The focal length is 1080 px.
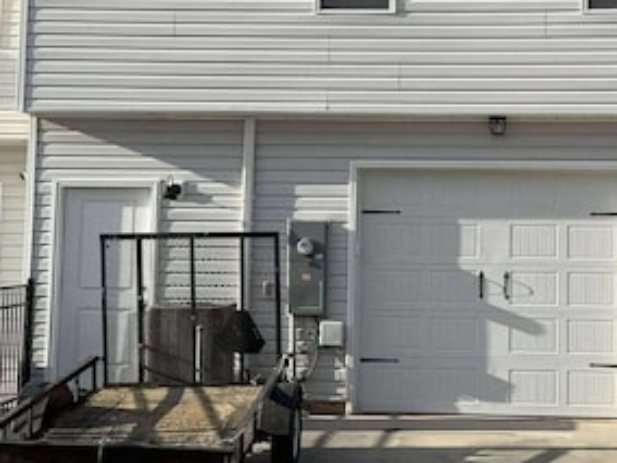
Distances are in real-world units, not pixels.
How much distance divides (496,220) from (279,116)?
2310 mm

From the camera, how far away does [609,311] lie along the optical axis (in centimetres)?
1007

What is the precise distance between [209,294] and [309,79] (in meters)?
2.28

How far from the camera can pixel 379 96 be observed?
10047mm

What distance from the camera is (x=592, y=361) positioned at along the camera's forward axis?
1009cm

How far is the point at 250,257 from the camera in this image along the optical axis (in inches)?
414

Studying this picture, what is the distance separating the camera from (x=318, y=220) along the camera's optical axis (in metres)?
10.4

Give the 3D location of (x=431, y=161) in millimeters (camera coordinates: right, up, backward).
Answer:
(1180, 668, -10288)

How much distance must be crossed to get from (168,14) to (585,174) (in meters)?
4.24

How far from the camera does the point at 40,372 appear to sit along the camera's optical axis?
10655 millimetres

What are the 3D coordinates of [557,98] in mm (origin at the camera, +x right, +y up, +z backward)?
(2292, 1222, -9736)

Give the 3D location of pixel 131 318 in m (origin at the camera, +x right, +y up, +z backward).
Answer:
(-1.66, -0.82, -10.57)

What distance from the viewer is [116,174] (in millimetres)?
10710

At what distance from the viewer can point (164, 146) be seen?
1072 centimetres

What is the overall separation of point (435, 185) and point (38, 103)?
3.82 metres

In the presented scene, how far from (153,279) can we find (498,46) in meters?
3.97

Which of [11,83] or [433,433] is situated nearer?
[433,433]

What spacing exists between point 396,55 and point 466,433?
3517 mm

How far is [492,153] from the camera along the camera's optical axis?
10199mm

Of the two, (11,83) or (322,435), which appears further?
(11,83)
